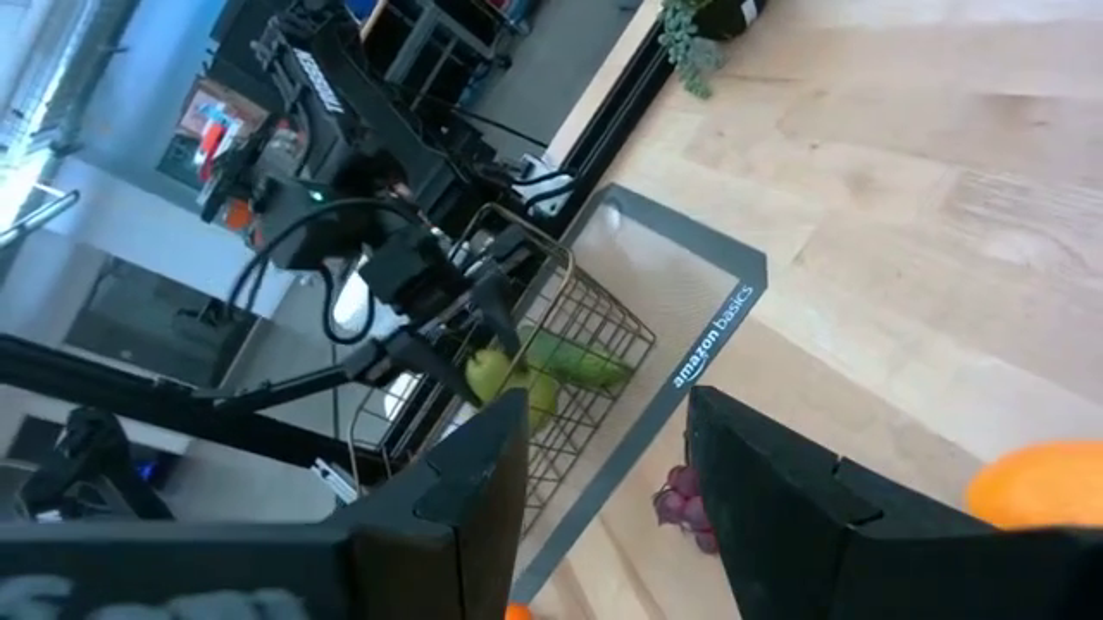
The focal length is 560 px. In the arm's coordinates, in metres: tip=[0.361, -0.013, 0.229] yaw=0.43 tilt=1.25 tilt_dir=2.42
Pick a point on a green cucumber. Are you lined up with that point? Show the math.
Green cucumber: pixel (578, 360)
Where the gripper would land, going straight down: (1027, 595)
Gap right in the image ≈ -0.221 m
Gap up in the image ≈ 0.214 m
Image right, in the arm's axes = (cos(yaw), sin(yaw)) = (cos(0.43), sin(0.43)) = (0.909, 0.417)
Image up, in the arm's axes = (-sin(yaw), cos(yaw)) = (-0.417, 0.909)
Move = gap right · image right + gap up · image up = -0.221 · (0.909, 0.417) + 0.214 · (-0.417, 0.909) = (-0.290, 0.102) m
Target = tip + move = (0.361, -0.013) + (-0.290, 0.102) = (0.071, 0.089) m
Distance to move = √((-0.290)² + 0.102²) = 0.307 m
Lined up (within 0.02 m)? 0.307 ≥ 0.02, so no
